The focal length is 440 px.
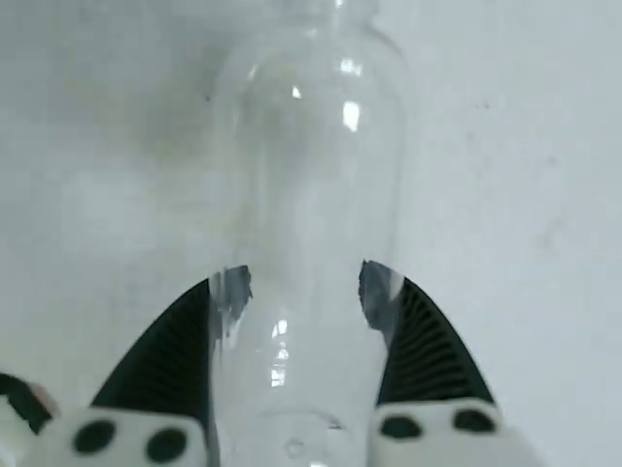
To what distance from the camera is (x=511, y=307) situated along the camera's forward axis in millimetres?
191

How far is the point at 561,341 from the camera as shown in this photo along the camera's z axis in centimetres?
19.7

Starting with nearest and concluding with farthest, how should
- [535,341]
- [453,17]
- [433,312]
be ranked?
[433,312] < [453,17] < [535,341]

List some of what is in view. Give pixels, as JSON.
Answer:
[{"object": "clear bottle", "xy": [312, 147]}]

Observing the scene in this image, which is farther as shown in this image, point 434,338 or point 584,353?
point 584,353

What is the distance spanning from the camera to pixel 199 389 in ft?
0.290

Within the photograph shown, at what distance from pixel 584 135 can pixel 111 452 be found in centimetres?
17.7

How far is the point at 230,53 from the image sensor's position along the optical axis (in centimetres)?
15.1

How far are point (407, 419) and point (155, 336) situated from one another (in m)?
0.058

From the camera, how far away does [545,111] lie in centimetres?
16.1

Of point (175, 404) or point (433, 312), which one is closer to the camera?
point (175, 404)

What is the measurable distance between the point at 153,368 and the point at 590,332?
0.189m

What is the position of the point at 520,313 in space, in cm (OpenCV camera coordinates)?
(8.8, 3.5, 19.2)

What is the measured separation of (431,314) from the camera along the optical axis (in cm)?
11.1

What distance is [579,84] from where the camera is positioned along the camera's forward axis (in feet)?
0.517

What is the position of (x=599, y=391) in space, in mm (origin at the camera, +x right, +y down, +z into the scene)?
(133, 75, 208)

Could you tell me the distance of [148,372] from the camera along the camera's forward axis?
8.9 centimetres

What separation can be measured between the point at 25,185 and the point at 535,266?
0.204m
